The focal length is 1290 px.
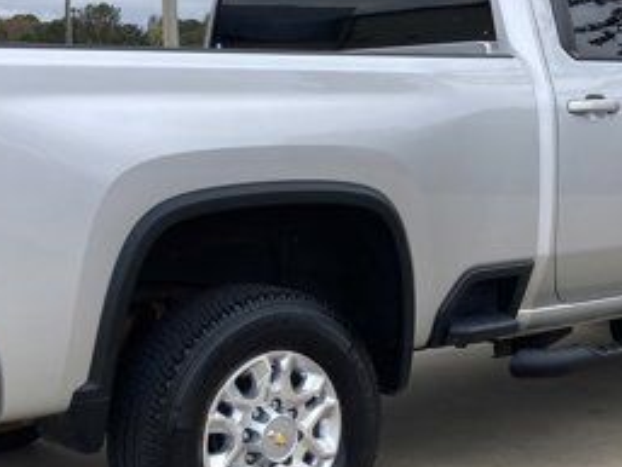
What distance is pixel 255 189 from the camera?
11.9 ft

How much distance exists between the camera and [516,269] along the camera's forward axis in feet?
14.4

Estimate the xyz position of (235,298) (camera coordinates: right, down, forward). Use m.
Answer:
(-0.22, 0.19, 3.70)

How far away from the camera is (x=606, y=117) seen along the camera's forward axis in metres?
4.56

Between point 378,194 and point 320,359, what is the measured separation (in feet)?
1.72

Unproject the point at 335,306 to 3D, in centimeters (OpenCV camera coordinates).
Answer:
(8, 24, 431)

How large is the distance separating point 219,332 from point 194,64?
0.73 m

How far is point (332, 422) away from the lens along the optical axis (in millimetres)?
3880

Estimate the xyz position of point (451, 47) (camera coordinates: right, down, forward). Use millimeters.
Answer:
(492, -649, 4575)

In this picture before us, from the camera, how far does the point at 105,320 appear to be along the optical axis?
3.38 metres

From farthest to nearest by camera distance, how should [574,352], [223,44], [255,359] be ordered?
[223,44]
[574,352]
[255,359]

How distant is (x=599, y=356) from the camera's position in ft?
15.1

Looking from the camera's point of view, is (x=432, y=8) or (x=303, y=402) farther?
(x=432, y=8)

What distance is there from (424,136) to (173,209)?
96 cm

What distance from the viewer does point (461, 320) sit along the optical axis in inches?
172

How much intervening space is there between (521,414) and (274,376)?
7.22 feet

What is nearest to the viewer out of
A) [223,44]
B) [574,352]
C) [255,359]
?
[255,359]

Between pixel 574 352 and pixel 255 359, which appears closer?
pixel 255 359

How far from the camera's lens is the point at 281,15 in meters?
5.42

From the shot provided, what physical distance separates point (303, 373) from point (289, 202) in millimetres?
517

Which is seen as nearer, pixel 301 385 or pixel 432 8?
pixel 301 385

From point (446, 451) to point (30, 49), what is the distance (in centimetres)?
262

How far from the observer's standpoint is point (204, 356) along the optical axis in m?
3.52
